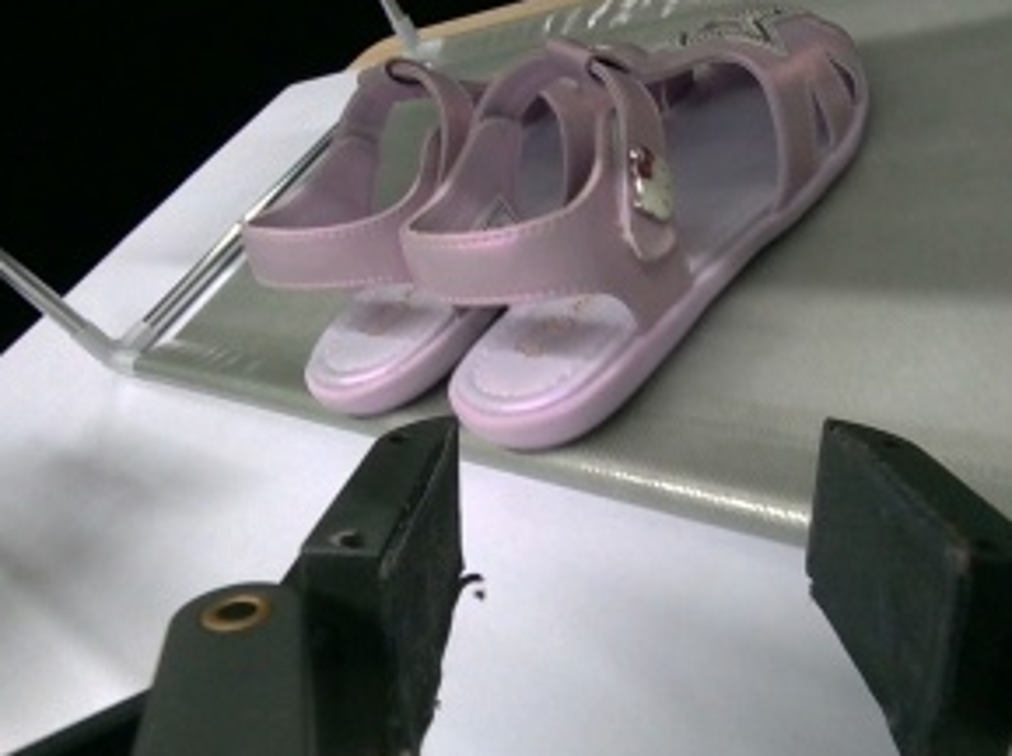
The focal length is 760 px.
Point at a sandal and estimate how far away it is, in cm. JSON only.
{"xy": [737, 106], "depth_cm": 25.6}
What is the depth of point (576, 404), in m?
0.18
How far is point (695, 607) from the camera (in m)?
0.16
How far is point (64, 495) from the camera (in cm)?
32.1
